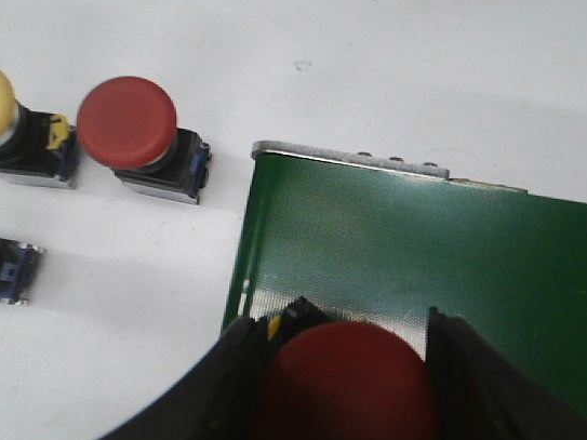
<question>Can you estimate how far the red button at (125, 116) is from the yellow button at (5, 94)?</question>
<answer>1.9 inches</answer>
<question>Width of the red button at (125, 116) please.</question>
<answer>1.5 inches</answer>
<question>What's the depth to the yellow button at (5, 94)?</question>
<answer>8.2 inches</answer>
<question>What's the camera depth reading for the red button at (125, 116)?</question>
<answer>8.2 inches</answer>
